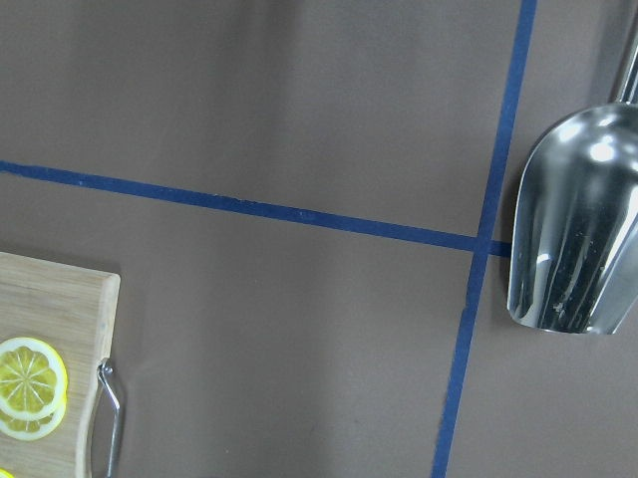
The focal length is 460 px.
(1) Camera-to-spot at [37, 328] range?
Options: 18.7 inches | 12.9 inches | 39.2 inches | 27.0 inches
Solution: 12.9 inches
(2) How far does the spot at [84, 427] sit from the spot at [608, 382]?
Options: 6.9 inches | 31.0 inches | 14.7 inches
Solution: 14.7 inches
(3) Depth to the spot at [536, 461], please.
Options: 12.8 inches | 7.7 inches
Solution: 12.8 inches
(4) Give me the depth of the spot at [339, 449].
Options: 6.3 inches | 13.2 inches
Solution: 13.2 inches
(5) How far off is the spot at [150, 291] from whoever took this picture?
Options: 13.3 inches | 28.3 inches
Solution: 13.3 inches
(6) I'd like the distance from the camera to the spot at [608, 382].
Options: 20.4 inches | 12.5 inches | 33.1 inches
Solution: 12.5 inches
